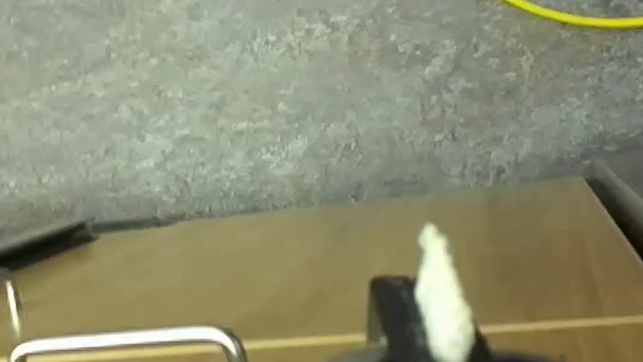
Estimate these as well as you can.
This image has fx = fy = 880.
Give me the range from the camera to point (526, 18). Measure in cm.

About 107.5 centimeters from the camera.

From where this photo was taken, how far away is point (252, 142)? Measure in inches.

That's 45.9 inches.

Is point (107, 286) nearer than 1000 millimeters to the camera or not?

yes

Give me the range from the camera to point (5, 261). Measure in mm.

Approximately 859 millimeters.

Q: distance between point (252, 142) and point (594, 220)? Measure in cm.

Somewhere around 57.4 centimeters.

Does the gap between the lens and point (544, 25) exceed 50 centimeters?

yes

